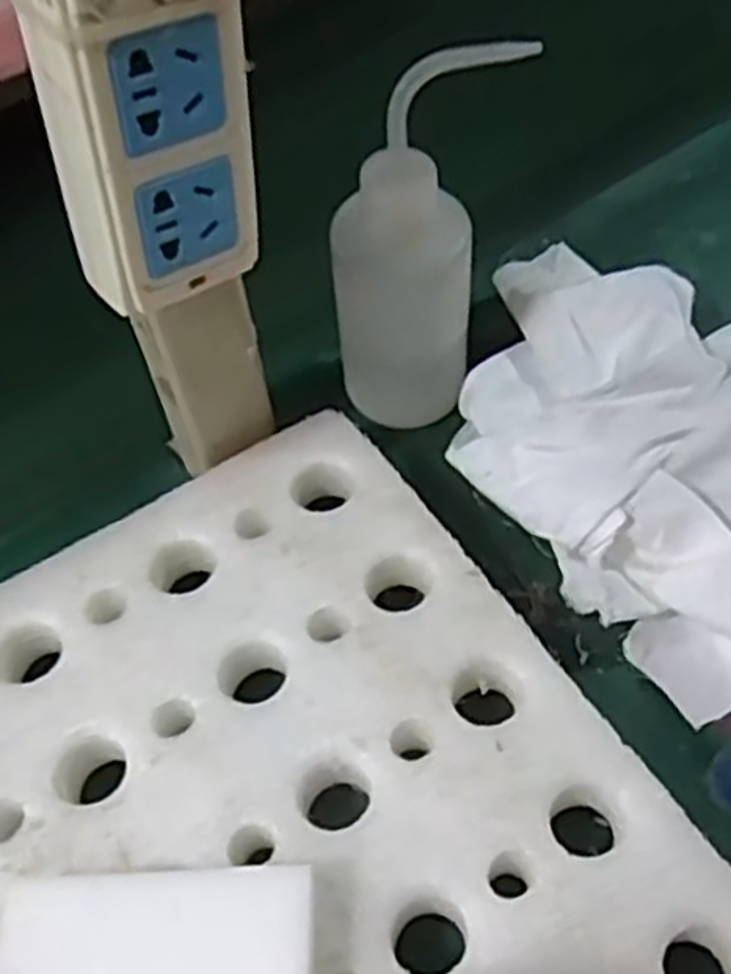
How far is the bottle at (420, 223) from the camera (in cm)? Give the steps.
Edges: (468, 44), (378, 425)
Physical size: about 17.3 cm
Size in pixels = sqrt((468 - 378)^2 + (425 - 44)^2) = 391 px
Focal length: about 990 px
Depth = focal length * physical size / size in pixels = 990 * 17.3 / 391 = 43.8 cm
